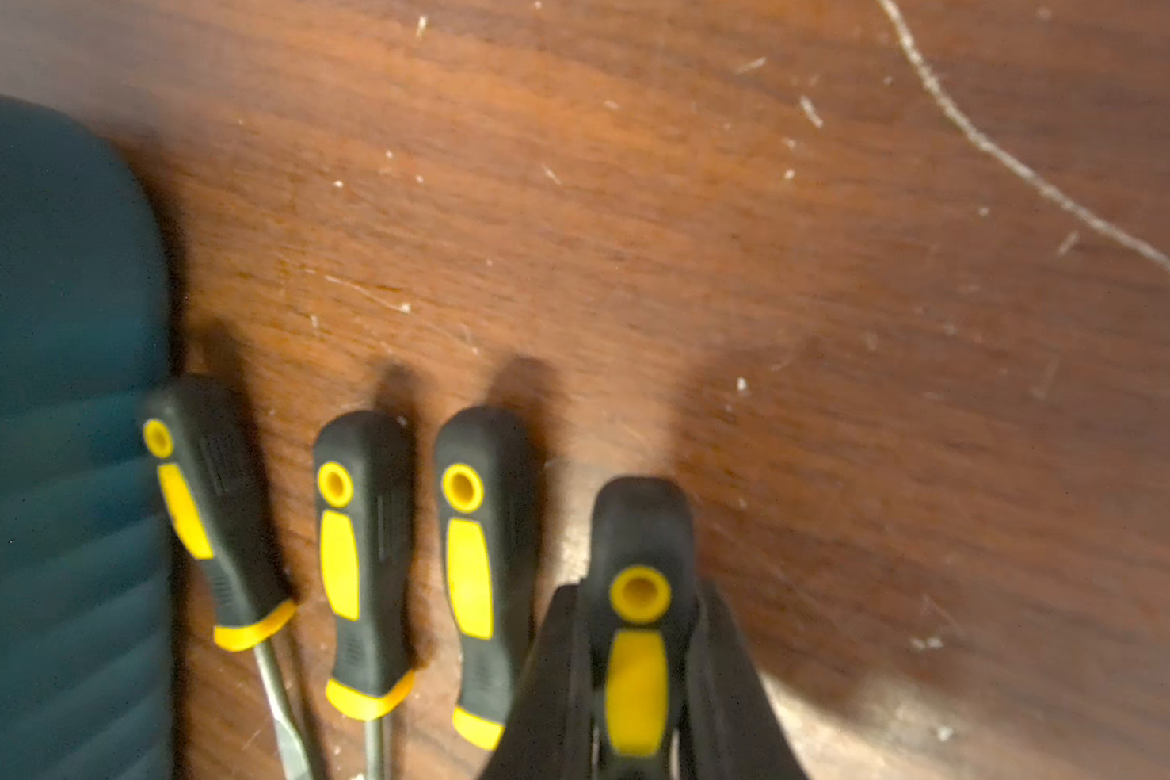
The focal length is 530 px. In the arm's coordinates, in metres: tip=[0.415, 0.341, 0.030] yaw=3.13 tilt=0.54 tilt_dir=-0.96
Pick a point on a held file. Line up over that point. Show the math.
Held file: at (639, 540)
Where the gripper would land: (637, 620)
Error right in the image: about 0.007 m
Error up in the image: about 0.024 m
Image right, in the arm's axes = (cos(yaw), sin(yaw)) = (cos(3.13), sin(3.13)) = (-1.000, 0.012)
Image up, in the arm's axes = (-sin(yaw), cos(yaw)) = (-0.012, -1.000)
Move = error right * image right + error up * image up = 0.007 * (-1.000, 0.012) + 0.024 * (-0.012, -1.000) = (-0.007, -0.024) m
New position = tip + move = (0.415, 0.341) + (-0.007, -0.024) = (0.408, 0.317) m
Distance to move = sqrt((-0.007)^2 + (-0.024)^2) = 0.025 m
Lined up to begin with (within 0.02 m)? 0.025 >= 0.02, so no
